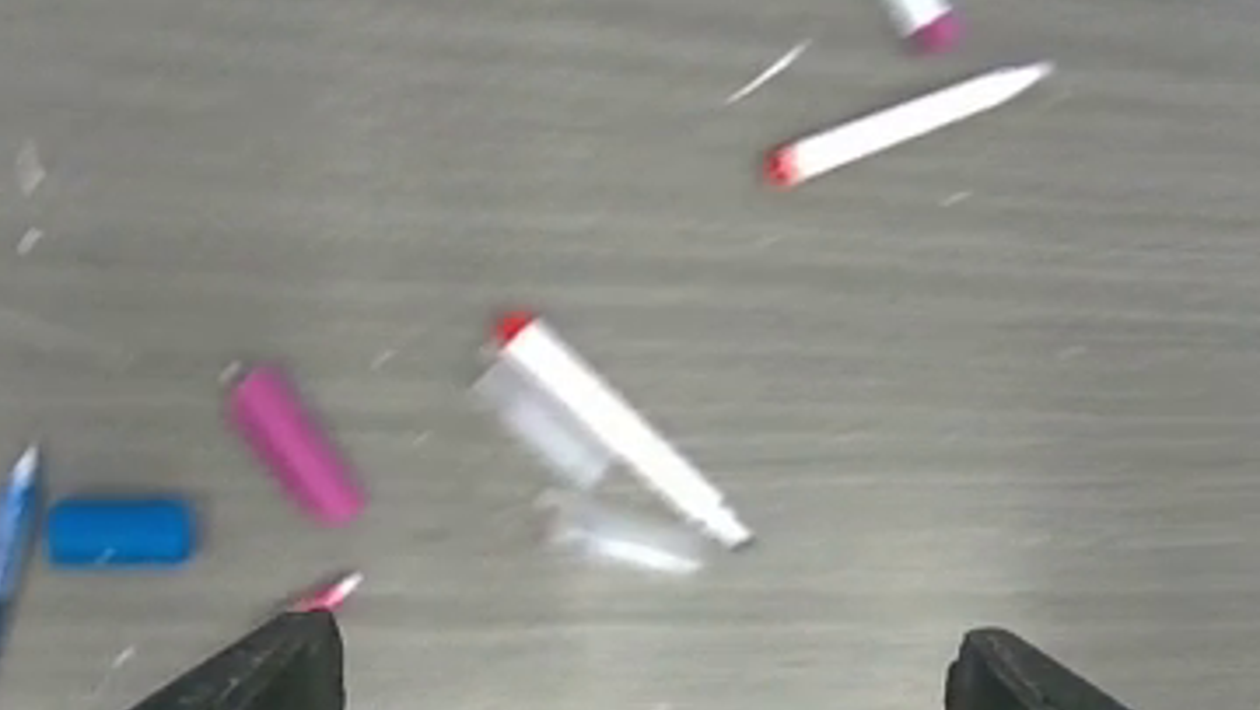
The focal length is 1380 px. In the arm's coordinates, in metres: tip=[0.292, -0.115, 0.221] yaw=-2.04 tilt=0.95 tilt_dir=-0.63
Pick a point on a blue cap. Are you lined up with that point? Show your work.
Blue cap: at (96, 533)
Where the gripper would land if lowered vertically: (461, 580)
Error right in the image ≈ -0.085 m
Error up in the image ≈ 0.011 m
Image right, in the arm's axes = (cos(yaw), sin(yaw)) = (cos(-2.04), sin(-2.04)) = (-0.452, -0.892)
Image up, in the arm's axes = (-sin(yaw), cos(yaw)) = (0.892, -0.452)
Move = error right * image right + error up * image up = -0.085 * (-0.452, -0.892) + 0.011 * (0.892, -0.452) = (0.048, 0.071) m
Goal = tip + move = (0.292, -0.115) + (0.048, 0.071) = (0.340, -0.044) m
Distance to move = sqrt(0.048^2 + 0.071^2) = 0.086 m
Lined up (within 0.02 m)? 0.086 >= 0.02, so no
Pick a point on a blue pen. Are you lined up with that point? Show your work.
Blue pen: at (8, 533)
Where the gripper would land if lowered vertically: (461, 580)
Error right in the image ≈ -0.105 m
Error up in the image ≈ 0.011 m
Image right, in the arm's axes = (cos(yaw), sin(yaw)) = (cos(-2.04), sin(-2.04)) = (-0.452, -0.892)
Image up, in the arm's axes = (-sin(yaw), cos(yaw)) = (0.892, -0.452)
Move = error right * image right + error up * image up = -0.105 * (-0.452, -0.892) + 0.011 * (0.892, -0.452) = (0.057, 0.089) m
Goal = tip + move = (0.292, -0.115) + (0.057, 0.089) = (0.349, -0.026) m
Distance to move = sqrt(0.057^2 + 0.089^2) = 0.106 m
Lined up (within 0.02 m)? 0.106 >= 0.02, so no
